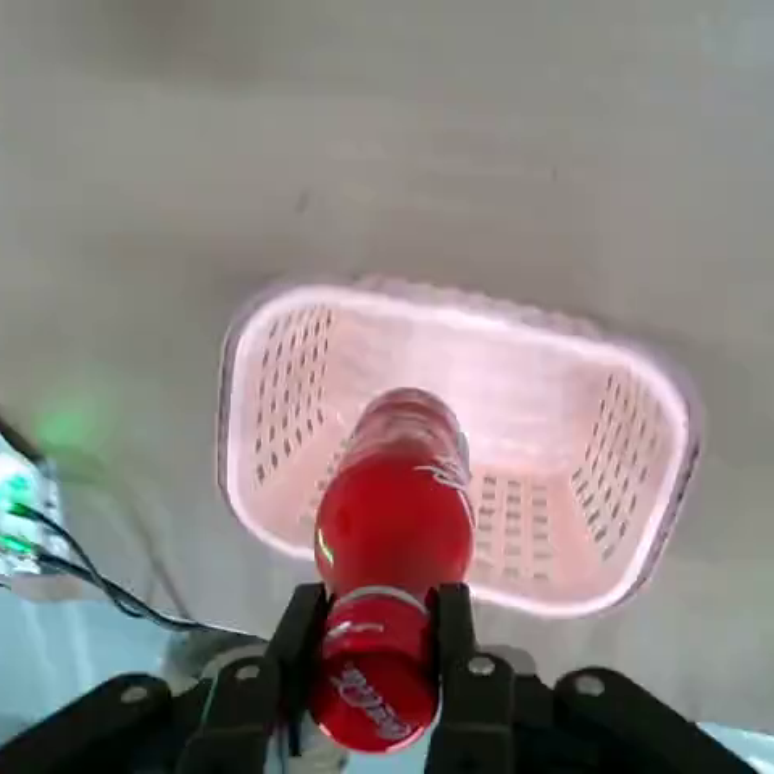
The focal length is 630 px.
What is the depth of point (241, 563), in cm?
69.6
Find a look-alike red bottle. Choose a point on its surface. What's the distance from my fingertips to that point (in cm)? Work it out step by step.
Where the fingertips would meet: at (385, 608), depth: about 15.6 cm
Look-alike red bottle: at (394, 528), depth: about 16.5 cm
Forward = object depth - fingertip depth = 16.5 - 15.6 = 0.9 cm
Right of the fingertips: about 0.2 cm
Down from the fingertips: about -1.8 cm
Distance = sqrt(forward^2 + right^2 + down^2) = sqrt(0.9^2 + 0.2^2 + (-1.8)^2) = 2.0 cm
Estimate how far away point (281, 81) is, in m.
0.483
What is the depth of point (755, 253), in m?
0.481
